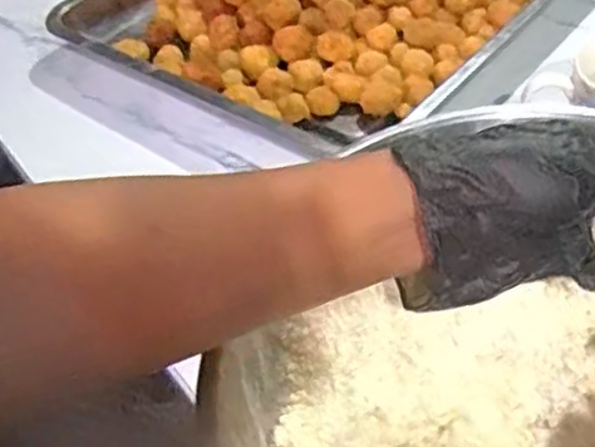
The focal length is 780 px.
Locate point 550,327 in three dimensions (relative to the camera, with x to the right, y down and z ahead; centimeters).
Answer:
(13.5, 5.6, 40.9)

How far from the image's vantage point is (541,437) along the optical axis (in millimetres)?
394

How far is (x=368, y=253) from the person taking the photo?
31.9 centimetres

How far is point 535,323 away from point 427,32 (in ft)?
1.17

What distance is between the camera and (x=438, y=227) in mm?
314

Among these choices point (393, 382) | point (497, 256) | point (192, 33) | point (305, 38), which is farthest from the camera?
point (192, 33)

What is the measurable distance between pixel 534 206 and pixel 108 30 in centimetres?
58.8

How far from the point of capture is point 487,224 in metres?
0.32

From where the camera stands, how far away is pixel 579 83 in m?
0.53

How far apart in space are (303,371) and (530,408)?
0.12 m

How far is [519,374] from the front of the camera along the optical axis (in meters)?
0.40

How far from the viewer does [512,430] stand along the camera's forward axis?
1.294ft

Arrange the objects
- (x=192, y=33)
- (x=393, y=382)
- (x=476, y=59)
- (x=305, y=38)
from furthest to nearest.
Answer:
1. (x=192, y=33)
2. (x=305, y=38)
3. (x=476, y=59)
4. (x=393, y=382)

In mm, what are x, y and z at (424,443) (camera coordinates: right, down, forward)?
(62, 106, 380)

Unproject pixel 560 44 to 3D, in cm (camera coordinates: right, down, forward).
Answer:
(24.7, -16.8, 70.4)

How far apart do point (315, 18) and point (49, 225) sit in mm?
449

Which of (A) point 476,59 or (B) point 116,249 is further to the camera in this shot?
(A) point 476,59

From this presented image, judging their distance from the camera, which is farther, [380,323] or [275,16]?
[275,16]

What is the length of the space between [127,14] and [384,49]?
289mm

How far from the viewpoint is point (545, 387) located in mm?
400

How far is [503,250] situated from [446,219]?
33mm

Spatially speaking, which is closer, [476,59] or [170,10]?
[476,59]

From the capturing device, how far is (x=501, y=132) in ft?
1.10
